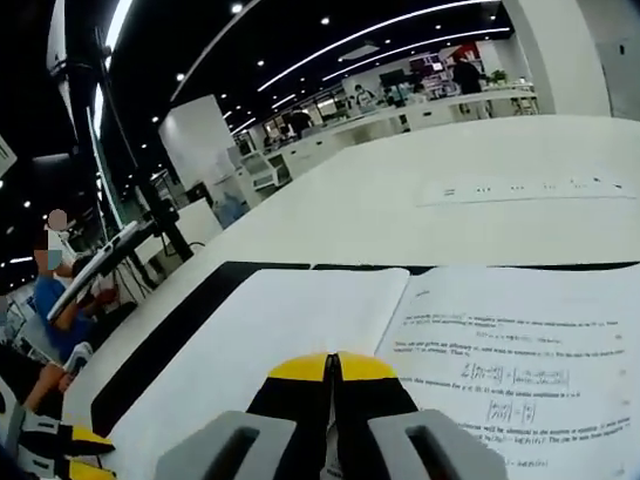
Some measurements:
**Question:** I wonder if the spot at column 409, row 215 is further away from the camera than the spot at column 317, row 181. (yes/no)
**Answer:** No

**Question:** does the camera sit more than 80 cm from the spot at column 372, row 177
(yes/no)
**Answer:** No

**Question:** Tell me which of the spot at column 378, row 247 and the spot at column 239, row 175 is more distant from the lens. Answer in a sentence.
**Answer:** In this photo, of the spot at column 378, row 247 and the spot at column 239, row 175, the more distant one is the spot at column 239, row 175.

**Question:** Looking at this photo, what's the depth of the spot at column 416, row 101? Give it in centimeters. Answer in a sentence.
**Answer:** Along the camera's viewing axis, the spot at column 416, row 101 is 258.5 cm out.

